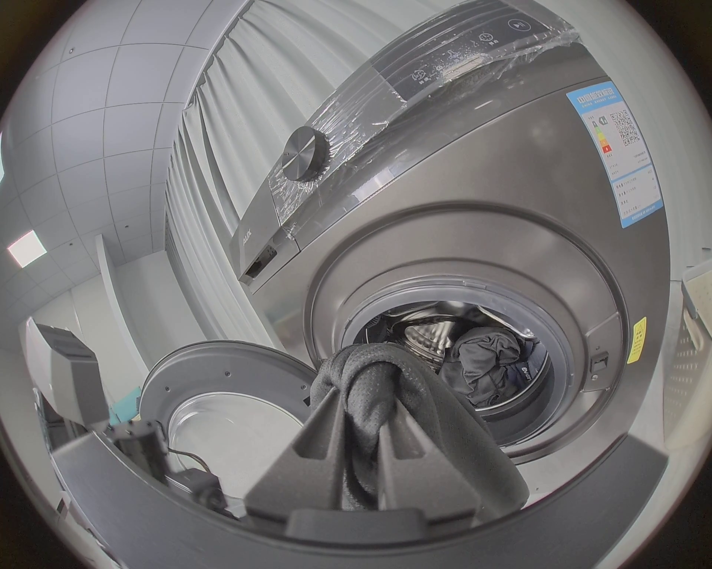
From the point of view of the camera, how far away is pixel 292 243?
24.1 centimetres

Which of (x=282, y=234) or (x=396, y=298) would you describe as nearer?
(x=396, y=298)

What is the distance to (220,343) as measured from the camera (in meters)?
0.273

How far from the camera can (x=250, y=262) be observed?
304mm

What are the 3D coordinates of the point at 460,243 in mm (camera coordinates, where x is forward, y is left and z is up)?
(153, -89, 35)

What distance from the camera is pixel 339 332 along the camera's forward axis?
0.281 meters

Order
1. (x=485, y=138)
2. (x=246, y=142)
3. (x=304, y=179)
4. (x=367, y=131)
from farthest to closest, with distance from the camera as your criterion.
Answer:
1. (x=246, y=142)
2. (x=304, y=179)
3. (x=367, y=131)
4. (x=485, y=138)

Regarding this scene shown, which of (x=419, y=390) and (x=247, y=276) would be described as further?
(x=247, y=276)

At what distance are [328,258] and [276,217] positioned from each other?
0.091 metres

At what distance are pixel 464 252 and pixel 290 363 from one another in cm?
30.4

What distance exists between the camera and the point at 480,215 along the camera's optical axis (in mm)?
133

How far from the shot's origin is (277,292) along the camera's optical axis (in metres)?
0.311

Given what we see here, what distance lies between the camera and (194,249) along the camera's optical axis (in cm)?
140.6

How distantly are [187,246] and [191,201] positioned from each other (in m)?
0.570

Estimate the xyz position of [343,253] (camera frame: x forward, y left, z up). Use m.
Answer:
(0.218, 0.015, 0.035)

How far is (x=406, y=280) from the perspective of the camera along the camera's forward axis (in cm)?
19.5

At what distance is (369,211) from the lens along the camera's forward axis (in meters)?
0.174

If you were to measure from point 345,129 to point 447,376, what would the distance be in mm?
479

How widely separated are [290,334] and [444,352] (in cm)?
41.4

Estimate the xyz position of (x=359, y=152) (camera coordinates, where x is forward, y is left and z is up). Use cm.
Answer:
(14.7, -0.3, 11.4)

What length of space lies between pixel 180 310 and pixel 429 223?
3.625 metres

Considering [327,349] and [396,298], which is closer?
[396,298]

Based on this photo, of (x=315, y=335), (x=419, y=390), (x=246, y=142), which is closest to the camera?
(x=419, y=390)
